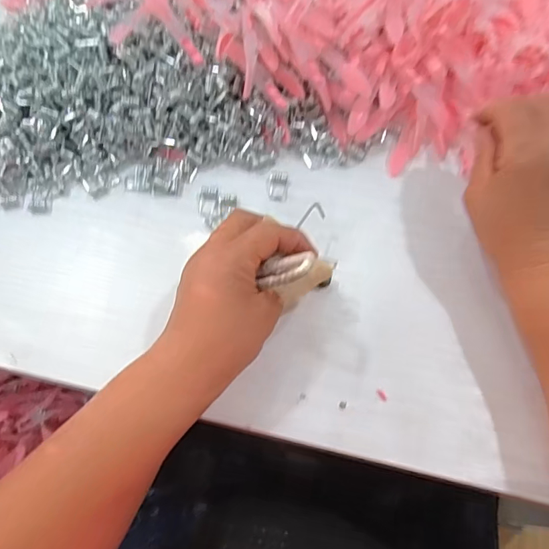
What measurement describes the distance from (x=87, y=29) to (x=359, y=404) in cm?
36.1

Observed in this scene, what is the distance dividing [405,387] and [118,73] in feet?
1.08

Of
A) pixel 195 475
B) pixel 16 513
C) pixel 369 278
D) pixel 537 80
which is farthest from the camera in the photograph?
pixel 195 475

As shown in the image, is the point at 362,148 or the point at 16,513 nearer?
the point at 16,513

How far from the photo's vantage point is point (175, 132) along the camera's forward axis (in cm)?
38.9

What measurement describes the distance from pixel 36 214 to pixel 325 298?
0.794 feet

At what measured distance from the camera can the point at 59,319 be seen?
0.35 metres

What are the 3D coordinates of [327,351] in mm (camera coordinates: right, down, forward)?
(38, 54, 334)

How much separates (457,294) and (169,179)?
0.24 m

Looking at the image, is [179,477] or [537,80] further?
[179,477]

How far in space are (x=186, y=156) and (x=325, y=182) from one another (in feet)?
0.39

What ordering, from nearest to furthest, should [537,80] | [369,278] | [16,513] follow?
[16,513], [369,278], [537,80]

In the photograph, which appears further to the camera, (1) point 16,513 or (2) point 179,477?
(2) point 179,477

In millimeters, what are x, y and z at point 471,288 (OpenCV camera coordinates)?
(146, 10, 350)

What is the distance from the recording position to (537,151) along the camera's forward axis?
11.24 inches

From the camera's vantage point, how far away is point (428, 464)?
12.03 inches

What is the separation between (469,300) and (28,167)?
361 millimetres

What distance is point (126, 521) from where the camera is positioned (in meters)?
0.28

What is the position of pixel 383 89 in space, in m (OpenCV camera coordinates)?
(0.089, -0.151, 0.386)

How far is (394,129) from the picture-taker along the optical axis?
40.8cm

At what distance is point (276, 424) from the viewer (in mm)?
312

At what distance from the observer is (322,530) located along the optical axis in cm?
43.1

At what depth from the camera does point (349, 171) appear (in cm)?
39.9
